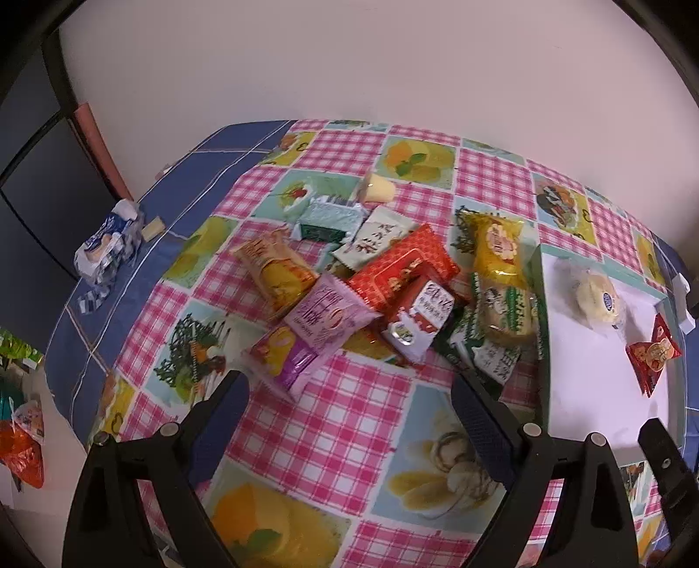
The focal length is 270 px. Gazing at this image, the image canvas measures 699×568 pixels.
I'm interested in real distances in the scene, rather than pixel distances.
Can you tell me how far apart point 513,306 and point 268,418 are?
0.222 m

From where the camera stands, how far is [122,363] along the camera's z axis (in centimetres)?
22.8

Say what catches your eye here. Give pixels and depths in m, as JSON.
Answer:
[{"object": "checked tablecloth", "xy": [358, 419], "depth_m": 0.199}, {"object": "red-and-white packet", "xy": [419, 318], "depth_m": 0.206}, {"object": "pink-and-purple packet", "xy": [314, 336], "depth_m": 0.197}, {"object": "green-and-white packets", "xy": [493, 345], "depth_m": 0.193}]

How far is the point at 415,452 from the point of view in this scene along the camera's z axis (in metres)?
0.181

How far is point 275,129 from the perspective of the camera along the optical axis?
1.561ft

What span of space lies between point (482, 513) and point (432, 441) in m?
0.083

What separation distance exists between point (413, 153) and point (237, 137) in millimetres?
392

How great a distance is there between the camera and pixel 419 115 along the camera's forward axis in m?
0.386

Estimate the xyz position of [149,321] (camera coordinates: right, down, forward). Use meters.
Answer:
(-0.237, 0.025, 0.256)

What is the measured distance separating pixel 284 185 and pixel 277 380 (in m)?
0.281

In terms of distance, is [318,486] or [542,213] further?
[542,213]

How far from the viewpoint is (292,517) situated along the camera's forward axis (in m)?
0.155

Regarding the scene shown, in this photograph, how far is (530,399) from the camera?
0.619 ft

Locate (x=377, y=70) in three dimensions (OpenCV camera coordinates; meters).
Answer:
(0.051, -0.402, 0.339)

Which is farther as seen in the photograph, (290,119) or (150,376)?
(290,119)

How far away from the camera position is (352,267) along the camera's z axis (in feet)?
0.843

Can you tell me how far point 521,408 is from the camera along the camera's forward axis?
18.6cm

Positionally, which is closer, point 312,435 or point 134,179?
point 312,435
